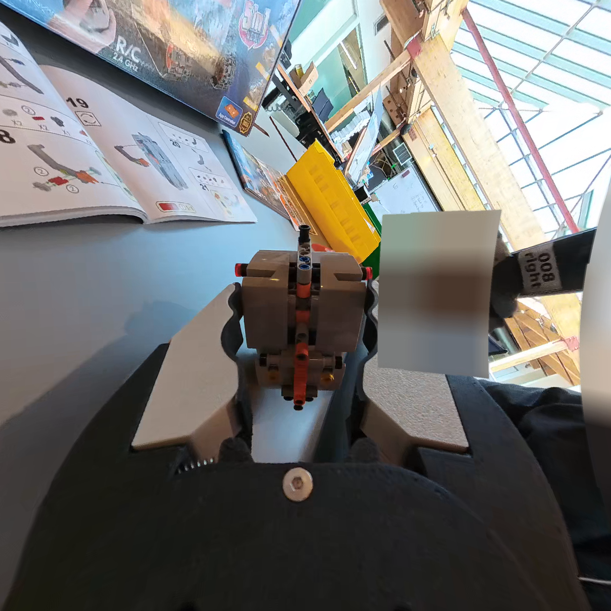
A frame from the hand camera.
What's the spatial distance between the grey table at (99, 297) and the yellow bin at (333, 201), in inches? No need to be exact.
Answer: 22
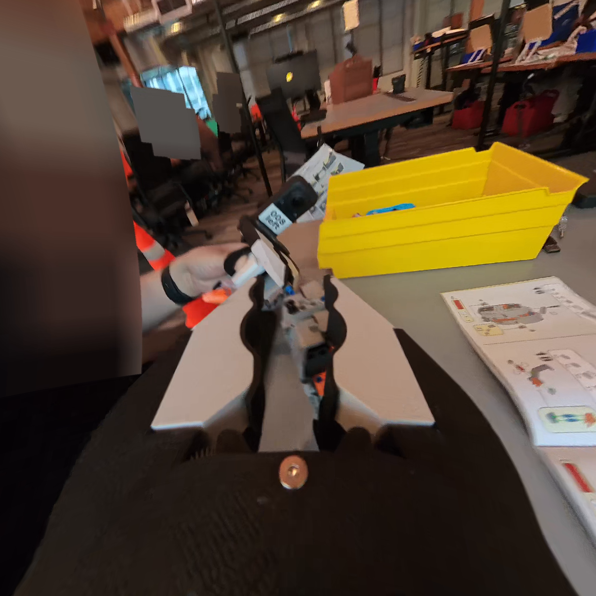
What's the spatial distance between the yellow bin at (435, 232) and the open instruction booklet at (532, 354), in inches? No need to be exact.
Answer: 7
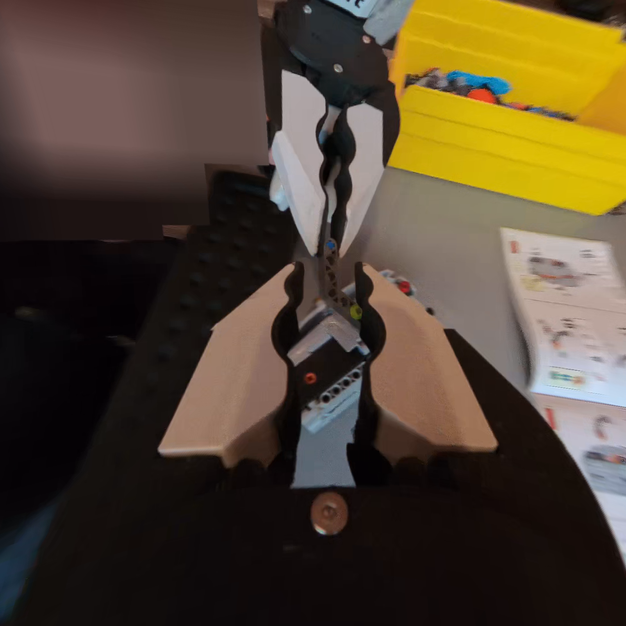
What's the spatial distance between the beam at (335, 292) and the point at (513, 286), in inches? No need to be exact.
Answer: 9
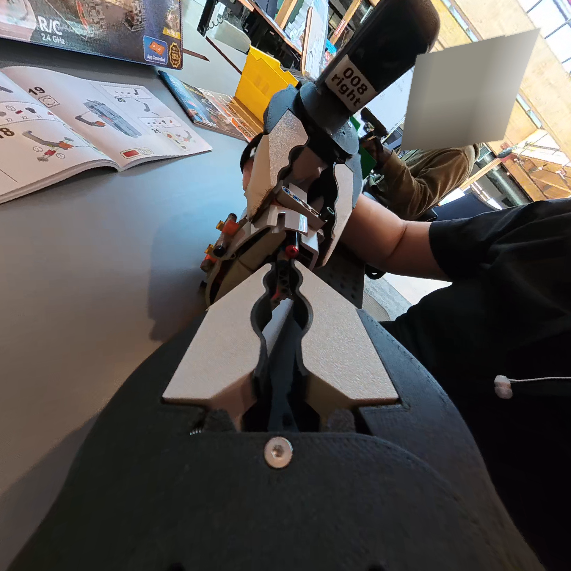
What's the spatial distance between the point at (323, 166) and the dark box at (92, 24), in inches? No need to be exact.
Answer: 13
